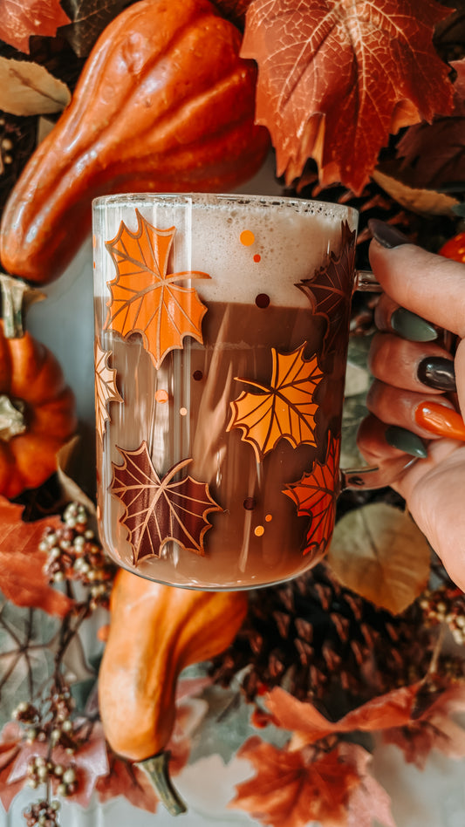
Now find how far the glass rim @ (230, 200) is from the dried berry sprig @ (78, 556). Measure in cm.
16.6
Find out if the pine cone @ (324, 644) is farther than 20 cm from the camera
Yes.
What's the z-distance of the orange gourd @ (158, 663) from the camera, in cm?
26.1
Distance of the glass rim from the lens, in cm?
17.9
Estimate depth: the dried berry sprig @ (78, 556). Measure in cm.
27.5
